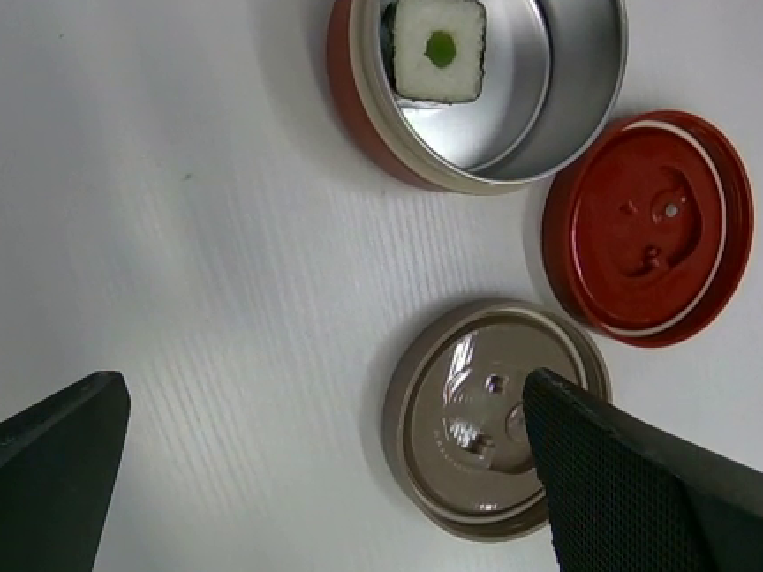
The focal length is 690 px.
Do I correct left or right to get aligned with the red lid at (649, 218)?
Right
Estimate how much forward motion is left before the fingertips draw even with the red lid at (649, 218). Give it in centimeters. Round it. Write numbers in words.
Eighteen centimetres
